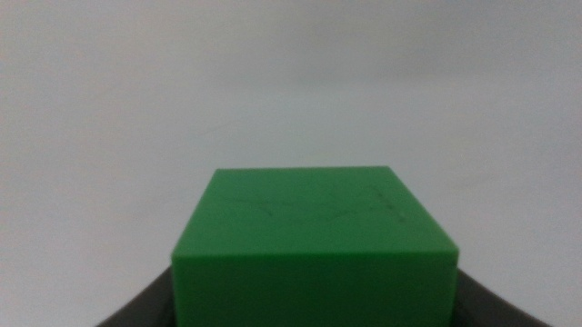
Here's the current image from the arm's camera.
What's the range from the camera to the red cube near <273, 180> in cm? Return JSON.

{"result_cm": null}

Give me the range from the camera to the spot at <267, 114>. I need it in cm. Return JSON.

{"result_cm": 20.1}

Estimate how far from the lens the spot at <559, 67> is. I need it in cm. Return JSON.

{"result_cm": 20.1}

